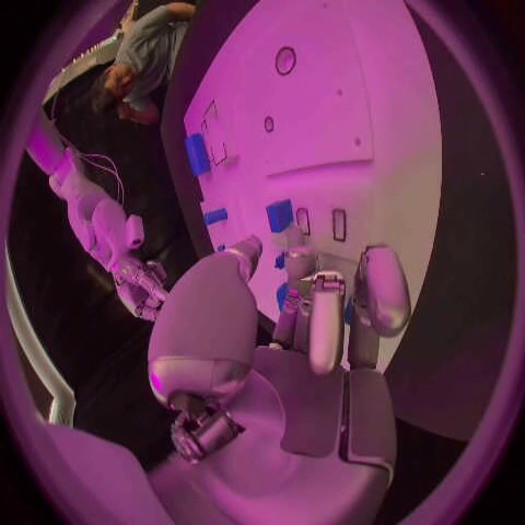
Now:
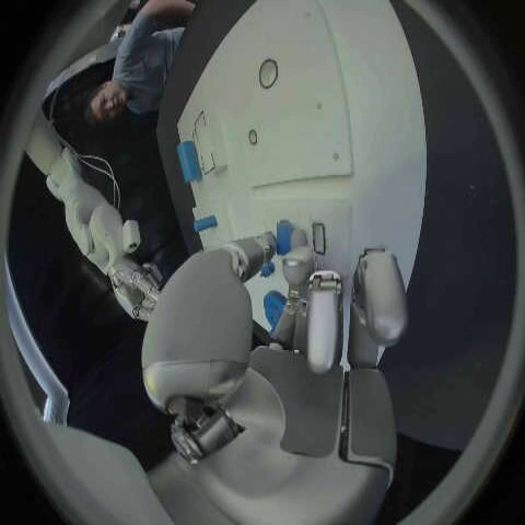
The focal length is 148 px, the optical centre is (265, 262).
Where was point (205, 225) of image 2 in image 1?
[214, 219]
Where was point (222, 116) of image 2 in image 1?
[234, 105]
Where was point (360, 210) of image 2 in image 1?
[380, 196]
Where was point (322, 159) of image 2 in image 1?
[342, 144]
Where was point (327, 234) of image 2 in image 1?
[348, 220]
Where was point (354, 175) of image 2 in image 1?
[375, 161]
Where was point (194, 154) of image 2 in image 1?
[202, 147]
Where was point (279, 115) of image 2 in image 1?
[297, 101]
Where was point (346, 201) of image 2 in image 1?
[366, 187]
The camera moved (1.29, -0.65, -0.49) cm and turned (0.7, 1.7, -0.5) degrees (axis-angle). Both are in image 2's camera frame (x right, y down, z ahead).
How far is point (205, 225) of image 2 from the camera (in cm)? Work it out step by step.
Same point in image 1: (214, 219)
Lens distortion: too large to triangulate
Depth by eye ~ 22.3 cm
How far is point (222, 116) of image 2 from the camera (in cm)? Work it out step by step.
Same point in image 1: (234, 105)
Lens distortion: too large to triangulate
Depth by eye ~ 14.1 cm
